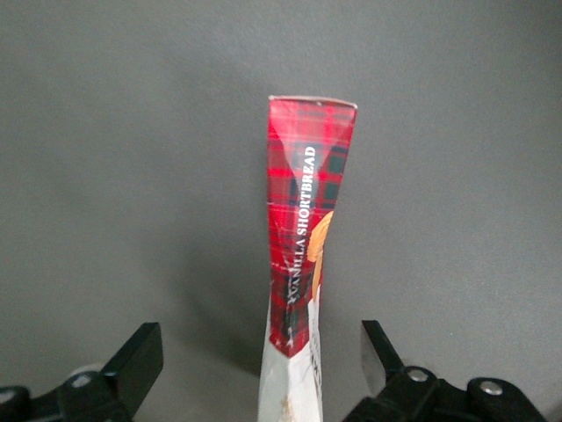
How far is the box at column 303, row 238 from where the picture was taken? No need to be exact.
The box at column 303, row 238 sits about 6 inches away.

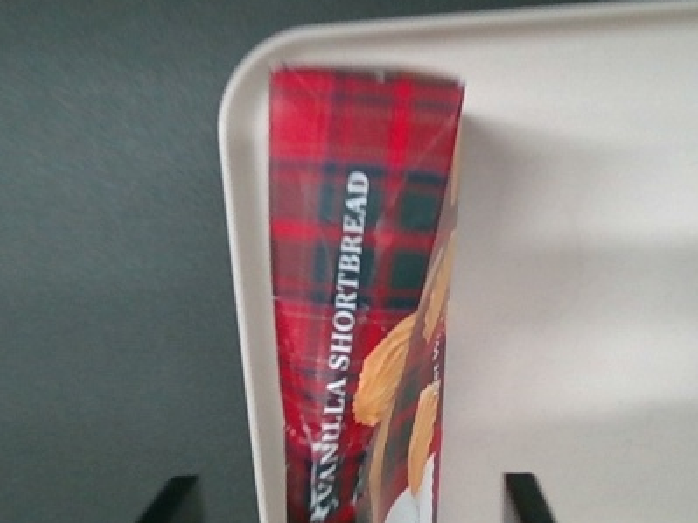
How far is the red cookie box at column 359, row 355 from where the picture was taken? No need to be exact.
The red cookie box at column 359, row 355 sits about 5 inches away.

